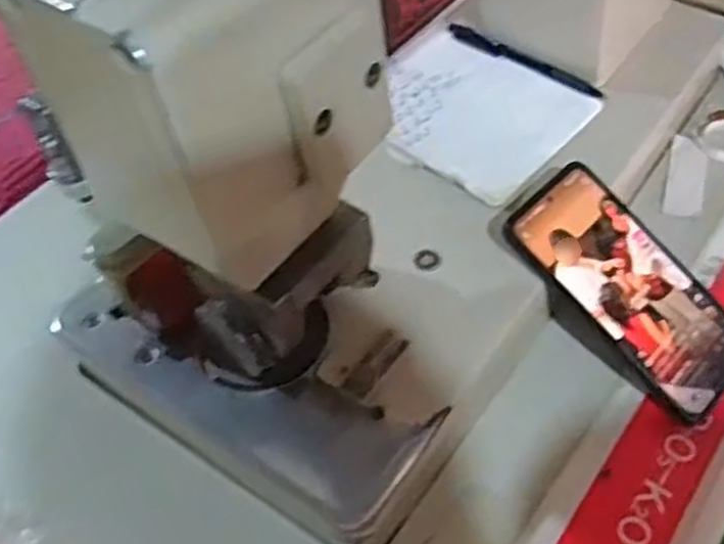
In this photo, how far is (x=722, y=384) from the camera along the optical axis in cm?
46.8

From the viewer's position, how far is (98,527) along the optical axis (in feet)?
1.527

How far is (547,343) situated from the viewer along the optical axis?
1.667 ft

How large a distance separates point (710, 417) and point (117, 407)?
1.192ft

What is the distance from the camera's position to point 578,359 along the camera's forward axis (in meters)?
0.500

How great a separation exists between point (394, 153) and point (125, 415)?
0.787 feet

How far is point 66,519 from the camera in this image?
1.528 ft

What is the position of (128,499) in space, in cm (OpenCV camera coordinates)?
(-12.9, 12.8, 47.8)

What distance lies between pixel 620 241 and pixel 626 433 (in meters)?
0.117

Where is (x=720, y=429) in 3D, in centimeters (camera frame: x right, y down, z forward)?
(21.5, 9.4, 45.9)

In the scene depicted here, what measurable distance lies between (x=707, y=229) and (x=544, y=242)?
0.521ft

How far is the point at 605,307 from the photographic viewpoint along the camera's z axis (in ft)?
1.551

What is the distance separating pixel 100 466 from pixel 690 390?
1.153 feet

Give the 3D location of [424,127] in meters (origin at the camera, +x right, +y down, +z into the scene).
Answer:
(0.046, -0.102, 0.567)

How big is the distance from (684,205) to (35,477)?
0.462 metres

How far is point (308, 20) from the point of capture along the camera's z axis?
12.16 inches

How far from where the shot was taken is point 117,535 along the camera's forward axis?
0.463m

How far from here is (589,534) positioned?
43.3cm
